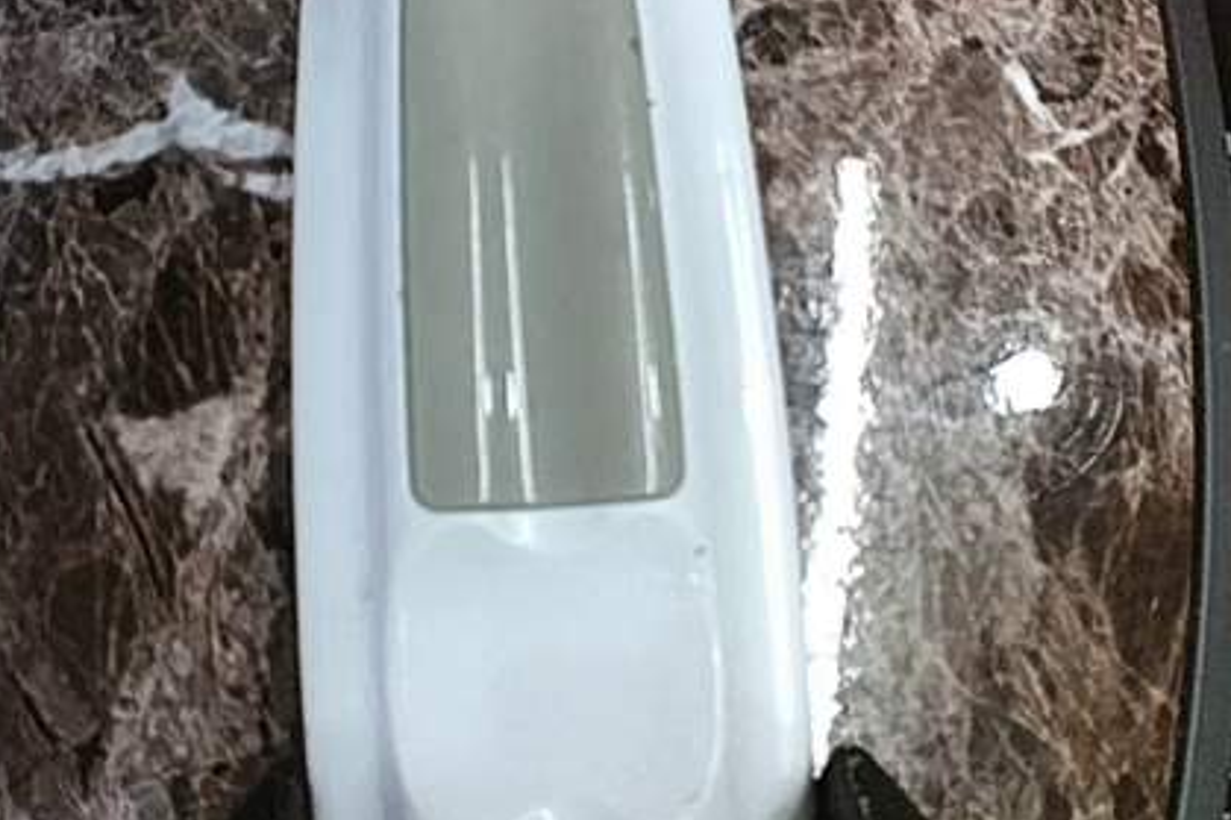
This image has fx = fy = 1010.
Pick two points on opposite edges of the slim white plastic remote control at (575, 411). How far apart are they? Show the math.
Actual size ≈ 4.7 cm
Opposite edges: (294, 425), (784, 402)
Size in pixels = √((784 - 294)² + (425 - 402)²) = 491 px
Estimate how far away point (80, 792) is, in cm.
9.4
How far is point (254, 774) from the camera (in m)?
0.096
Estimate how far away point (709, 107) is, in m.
0.103
